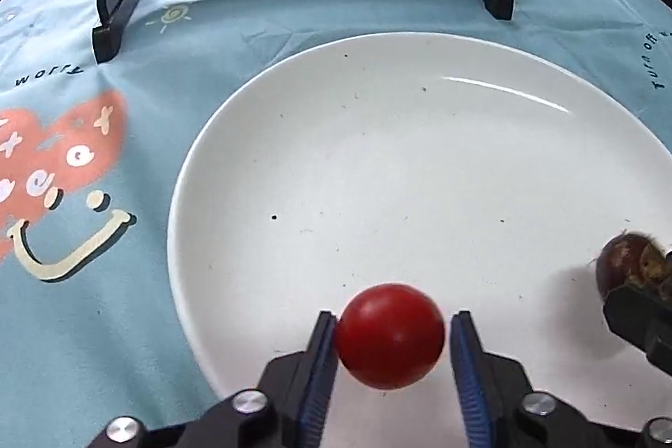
Which half of the frame is the better place to drop a tool that must not touch the part of the plate located at column 470, row 172, right or left? Left.
If this photo were flipped left to right, which half would the part of the blue patterned cloth located at column 62, row 354 appear in, right or left? Right.
The blue patterned cloth located at column 62, row 354 sits toward which compass direction, west or east, if this photo was taken with the camera level and looking north? West.
